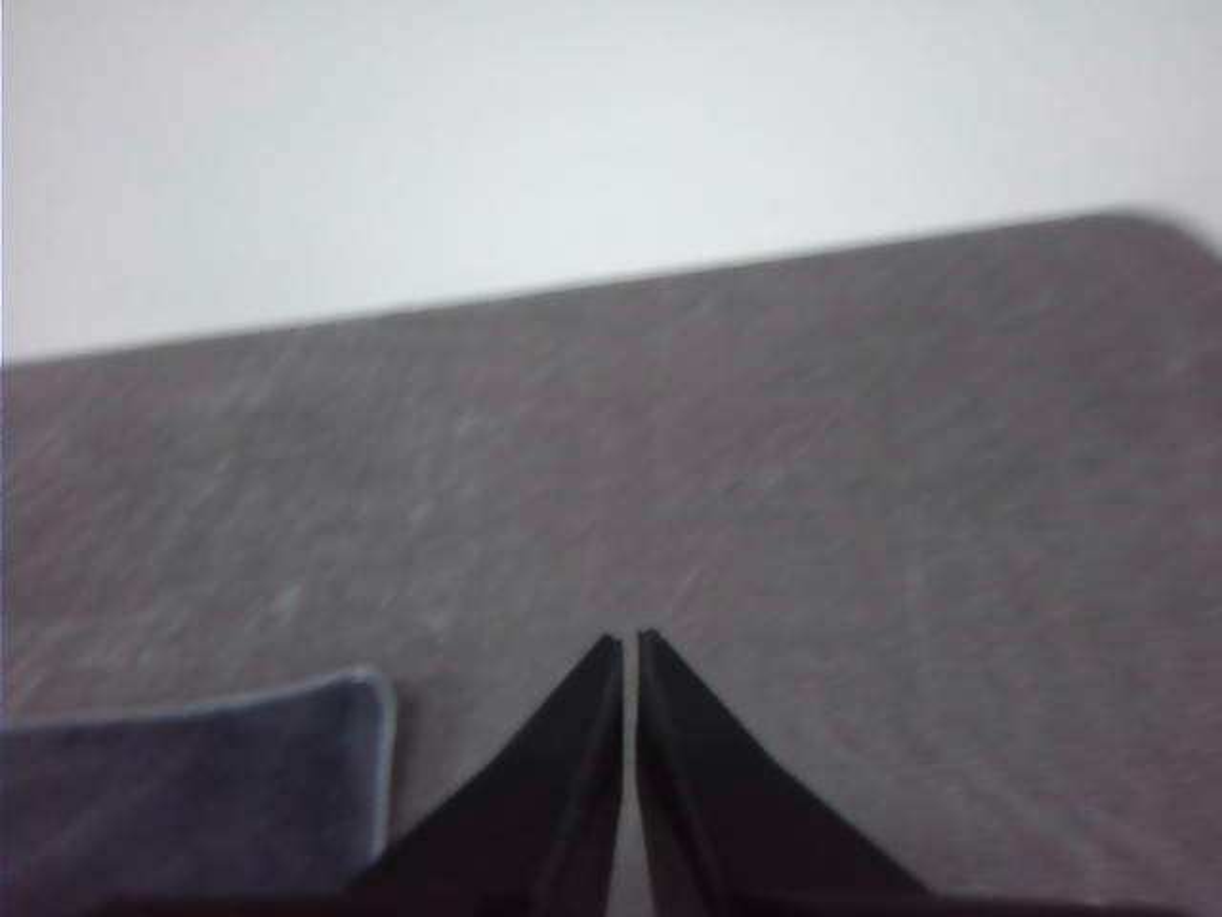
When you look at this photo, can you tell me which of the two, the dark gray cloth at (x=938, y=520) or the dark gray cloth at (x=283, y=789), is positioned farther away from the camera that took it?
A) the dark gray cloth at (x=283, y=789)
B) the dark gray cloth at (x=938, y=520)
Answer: B
